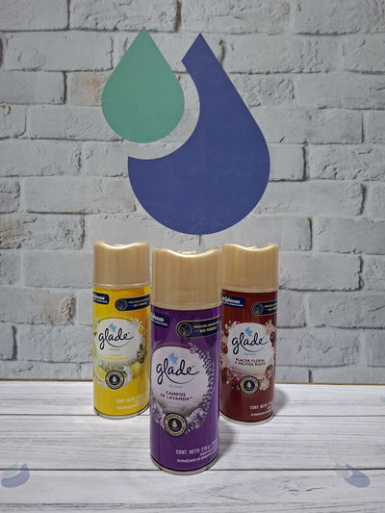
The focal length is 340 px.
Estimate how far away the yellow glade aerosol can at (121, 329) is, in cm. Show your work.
Opposite edges: (121, 244), (121, 417)
Real size ≈ 18.6 cm
Size in the image = 417 - 244 = 173 px
Distance = focal length · real size / size in the image = 340 · 18.6 / 173 = 36.6 cm
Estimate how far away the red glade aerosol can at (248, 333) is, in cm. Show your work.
Opposite edges: (249, 247), (248, 423)
Real size ≈ 18.5 cm
Size in the image = √((249 - 248)² + (423 - 247)²) = 176 px
Distance = focal length · real size / size in the image = 340 · 18.5 / 176 = 35.7 cm
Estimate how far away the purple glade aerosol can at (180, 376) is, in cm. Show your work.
Opposite edges: (184, 251), (184, 473)
Real size ≈ 18.8 cm
Size in the image = 473 - 251 = 222 px
Distance = focal length · real size / size in the image = 340 · 18.8 / 222 = 28.8 cm
